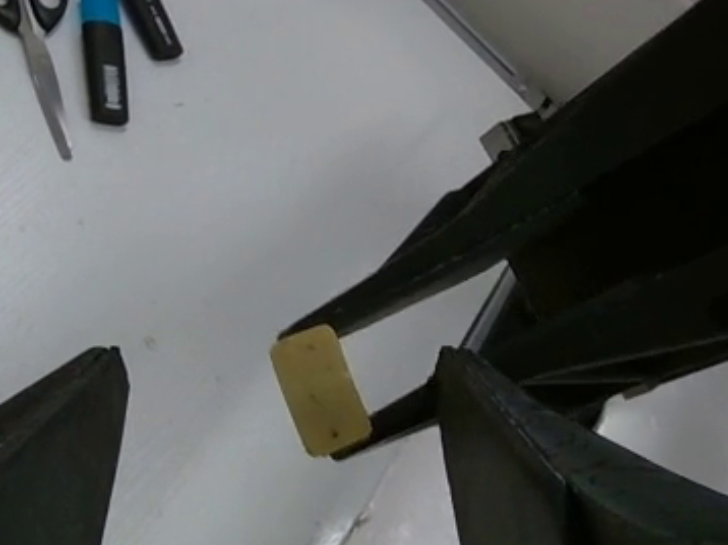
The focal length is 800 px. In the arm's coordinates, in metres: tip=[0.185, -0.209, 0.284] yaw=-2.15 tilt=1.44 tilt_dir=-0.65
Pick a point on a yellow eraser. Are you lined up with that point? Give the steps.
Yellow eraser: pixel (312, 367)
Where the gripper would land, going straight down: (279, 362)
Error right in the image: about 0.004 m
Error up in the image: about -0.002 m
Image right, in the arm's axes = (cos(yaw), sin(yaw)) = (cos(-2.15), sin(-2.15)) = (-0.547, -0.837)
Image up, in the arm's axes = (-sin(yaw), cos(yaw)) = (0.837, -0.547)
Move = error right * image right + error up * image up = 0.004 * (-0.547, -0.837) + (-0.002) * (0.837, -0.547) = (-0.004, -0.002) m
Goal = tip + move = (0.185, -0.209) + (-0.004, -0.002) = (0.181, -0.211) m
Distance to move = sqrt((-0.004)^2 + (-0.002)^2) = 0.004 m
Lined up (within 0.02 m)? 0.004 < 0.02, so yes
